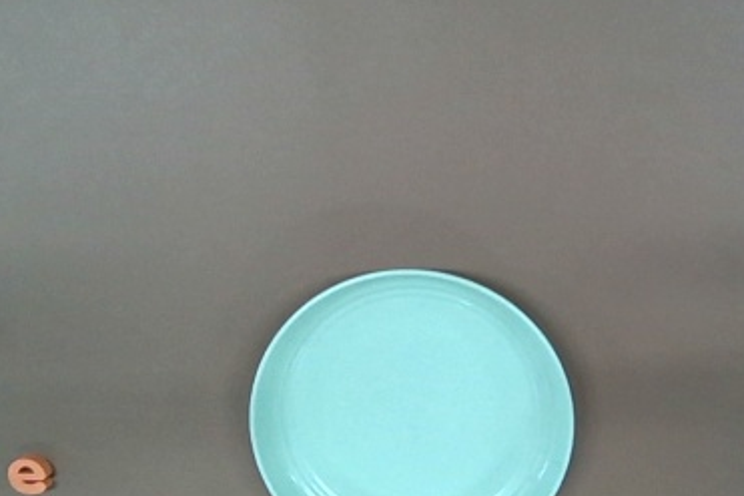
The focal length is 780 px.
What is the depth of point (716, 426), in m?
0.494
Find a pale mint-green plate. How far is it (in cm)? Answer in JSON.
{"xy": [414, 420], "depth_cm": 49.4}
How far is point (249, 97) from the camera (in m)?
0.457
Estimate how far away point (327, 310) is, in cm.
47.1
